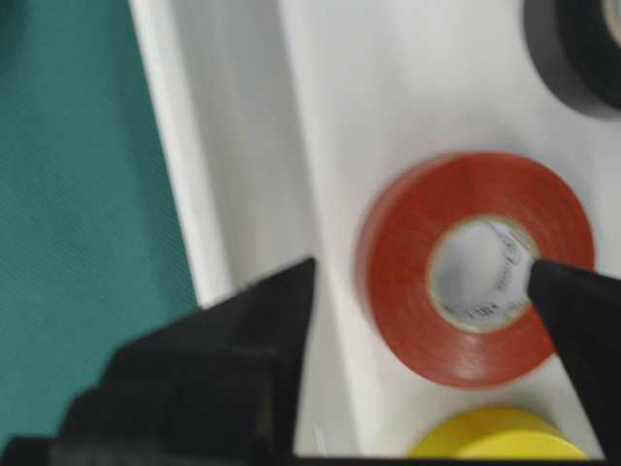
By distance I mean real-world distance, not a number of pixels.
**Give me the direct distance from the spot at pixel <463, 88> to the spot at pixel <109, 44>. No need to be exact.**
0.11 meters.

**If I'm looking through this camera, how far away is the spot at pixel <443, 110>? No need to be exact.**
0.20 meters.

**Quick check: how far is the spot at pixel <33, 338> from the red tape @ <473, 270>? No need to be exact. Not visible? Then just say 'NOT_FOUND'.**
0.14 meters.

